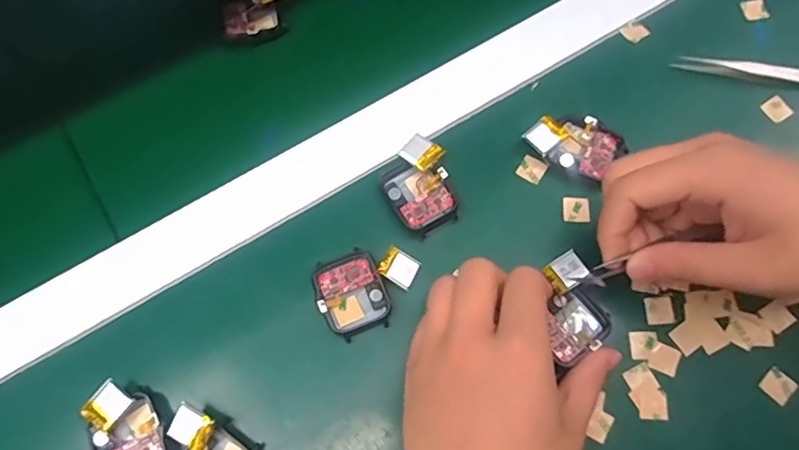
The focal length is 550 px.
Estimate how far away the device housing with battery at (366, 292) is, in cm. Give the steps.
Opposite edges: (318, 311), (420, 267)
Actual size ≈ 6.3 cm
Size in pixels = √((420 − 318)² + (311 − 267)²) = 111 px
Depth = focal length × actual size ÷ size in pixels = 550 × 6.3 ÷ 111 = 31.2 cm
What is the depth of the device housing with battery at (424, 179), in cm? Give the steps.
Opposite edges: (410, 138), (454, 218)
Actual size ≈ 5.4 cm
Size in pixels = √((454 − 410)² + (218 − 138)²) = 91 px
Depth = focal length × actual size ÷ size in pixels = 550 × 5.4 ÷ 91 = 32.6 cm
